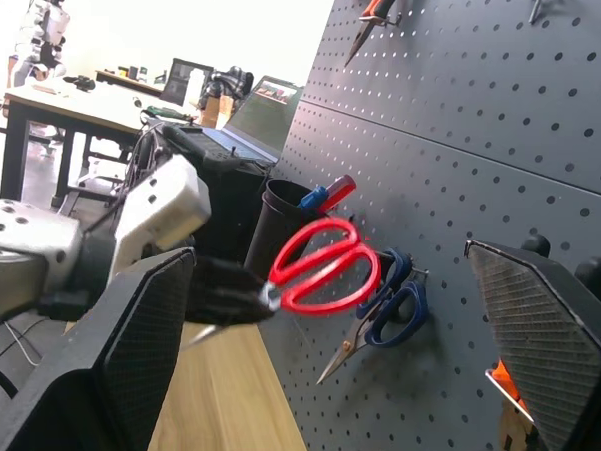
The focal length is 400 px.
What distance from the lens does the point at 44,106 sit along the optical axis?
111.3cm

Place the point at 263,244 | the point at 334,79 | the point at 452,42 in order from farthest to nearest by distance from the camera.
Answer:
1. the point at 334,79
2. the point at 263,244
3. the point at 452,42

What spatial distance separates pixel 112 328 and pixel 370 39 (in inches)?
20.93

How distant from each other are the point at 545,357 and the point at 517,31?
31.7 cm

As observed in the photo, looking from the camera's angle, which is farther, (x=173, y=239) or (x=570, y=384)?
(x=173, y=239)

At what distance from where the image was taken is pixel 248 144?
1.052 meters

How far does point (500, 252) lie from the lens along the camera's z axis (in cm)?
9.3

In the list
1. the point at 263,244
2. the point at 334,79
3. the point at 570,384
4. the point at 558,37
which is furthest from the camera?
the point at 334,79

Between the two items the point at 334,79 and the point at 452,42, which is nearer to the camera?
the point at 452,42

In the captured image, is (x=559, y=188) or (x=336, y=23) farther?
(x=336, y=23)

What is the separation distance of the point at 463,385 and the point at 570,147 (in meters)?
0.181

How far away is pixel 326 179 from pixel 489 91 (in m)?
0.263

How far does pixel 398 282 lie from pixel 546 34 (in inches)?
8.50

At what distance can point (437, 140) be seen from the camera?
1.194ft

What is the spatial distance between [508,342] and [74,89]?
1.694 meters

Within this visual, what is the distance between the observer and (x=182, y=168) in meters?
0.235

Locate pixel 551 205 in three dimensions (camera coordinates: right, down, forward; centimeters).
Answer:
(16.5, -1.3, 25.9)

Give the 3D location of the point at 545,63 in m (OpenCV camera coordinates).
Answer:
(0.175, -0.116, 0.279)

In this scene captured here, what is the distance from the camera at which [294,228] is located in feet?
1.493

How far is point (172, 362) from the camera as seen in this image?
8.7cm

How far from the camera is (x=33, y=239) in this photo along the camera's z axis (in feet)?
0.729

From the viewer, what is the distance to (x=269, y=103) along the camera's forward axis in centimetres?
108.9

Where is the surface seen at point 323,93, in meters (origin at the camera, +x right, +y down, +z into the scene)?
(0.036, -0.206, 0.613)
